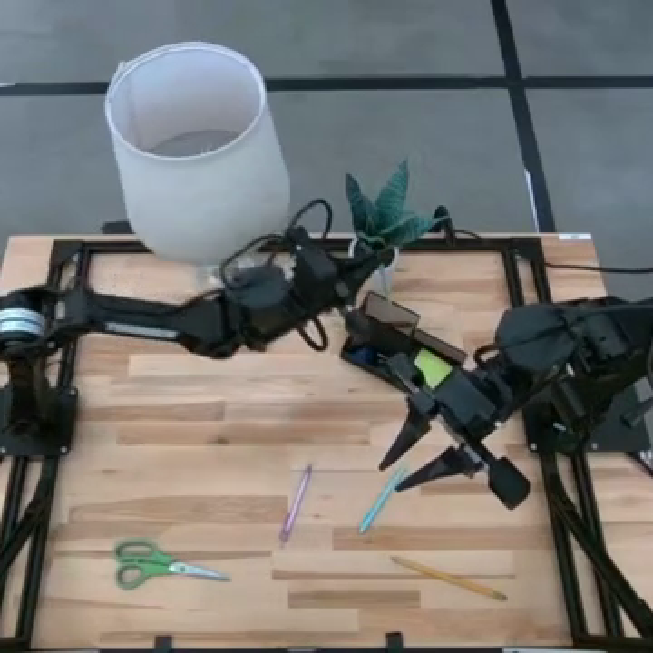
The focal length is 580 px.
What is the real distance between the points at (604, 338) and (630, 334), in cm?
3.1
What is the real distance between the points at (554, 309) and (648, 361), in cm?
38.0
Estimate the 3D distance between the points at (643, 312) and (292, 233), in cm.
43.8
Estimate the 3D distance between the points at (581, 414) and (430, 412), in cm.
41.6
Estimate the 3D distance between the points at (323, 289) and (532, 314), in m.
0.300
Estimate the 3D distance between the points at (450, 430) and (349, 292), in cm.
26.3
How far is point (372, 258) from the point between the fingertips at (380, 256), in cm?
1.5
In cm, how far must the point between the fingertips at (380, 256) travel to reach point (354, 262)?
4.1
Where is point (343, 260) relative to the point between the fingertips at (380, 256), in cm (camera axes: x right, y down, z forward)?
-5.3, 0.7, -1.5
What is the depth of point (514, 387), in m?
0.559
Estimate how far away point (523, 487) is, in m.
0.517
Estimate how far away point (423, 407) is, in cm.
58.2
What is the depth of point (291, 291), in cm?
78.1
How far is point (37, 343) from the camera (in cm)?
68.1
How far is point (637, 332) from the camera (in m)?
0.564
